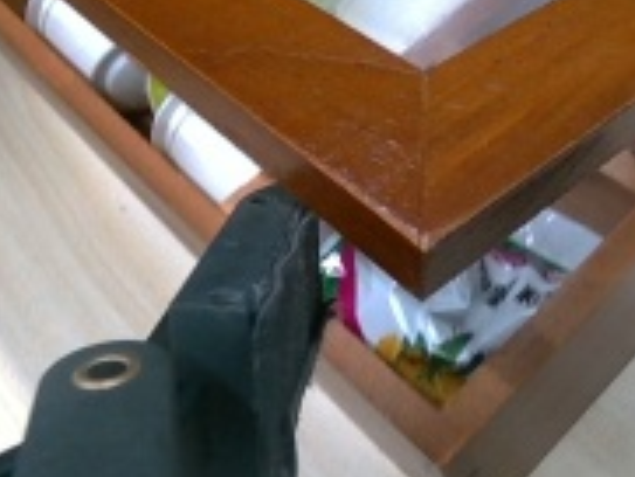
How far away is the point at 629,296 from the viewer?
0.444 ft

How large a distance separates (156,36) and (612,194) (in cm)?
8.8

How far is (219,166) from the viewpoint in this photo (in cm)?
17.1

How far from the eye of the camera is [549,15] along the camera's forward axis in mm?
103

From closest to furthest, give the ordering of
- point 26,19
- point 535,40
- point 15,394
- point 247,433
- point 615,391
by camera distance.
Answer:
point 247,433 < point 535,40 < point 615,391 < point 15,394 < point 26,19

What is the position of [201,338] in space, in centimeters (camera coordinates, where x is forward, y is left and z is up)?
(7.3, 1.0, -0.9)

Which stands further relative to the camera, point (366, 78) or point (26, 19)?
point (26, 19)

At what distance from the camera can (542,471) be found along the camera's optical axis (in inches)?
6.35

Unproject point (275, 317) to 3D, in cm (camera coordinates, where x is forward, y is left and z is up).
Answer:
(7.7, 0.4, -0.8)

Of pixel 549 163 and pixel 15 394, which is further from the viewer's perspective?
pixel 15 394

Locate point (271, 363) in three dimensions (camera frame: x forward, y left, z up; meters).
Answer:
(0.077, 0.004, -0.012)

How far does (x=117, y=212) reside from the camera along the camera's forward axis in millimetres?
234

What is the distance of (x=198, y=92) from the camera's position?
0.100 metres

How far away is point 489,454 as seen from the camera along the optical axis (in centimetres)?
13.2

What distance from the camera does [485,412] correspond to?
0.122m

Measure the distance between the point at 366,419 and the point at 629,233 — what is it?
63 mm

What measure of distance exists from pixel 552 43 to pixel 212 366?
0.193 feet

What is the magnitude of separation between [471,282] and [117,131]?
3.44 inches

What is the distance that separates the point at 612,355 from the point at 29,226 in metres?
0.172

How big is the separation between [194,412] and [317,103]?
0.124 feet

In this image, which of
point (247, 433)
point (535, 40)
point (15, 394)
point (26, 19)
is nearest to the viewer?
point (247, 433)

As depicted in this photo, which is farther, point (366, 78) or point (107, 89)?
point (107, 89)

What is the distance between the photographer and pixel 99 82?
22.0 cm
